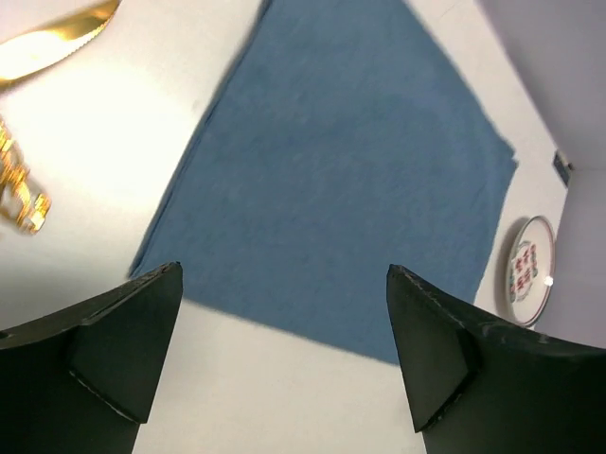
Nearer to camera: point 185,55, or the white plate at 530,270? Point 185,55, I think.
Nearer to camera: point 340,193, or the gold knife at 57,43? The gold knife at 57,43, I think.
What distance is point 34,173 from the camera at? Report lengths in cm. The camera is 22.0 centimetres from point 34,173.
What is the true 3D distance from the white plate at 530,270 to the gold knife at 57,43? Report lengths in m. It's about 0.769 metres.
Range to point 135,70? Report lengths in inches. Maybe 9.8 inches.
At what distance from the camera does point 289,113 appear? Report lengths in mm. The camera is 322 millimetres from point 289,113.
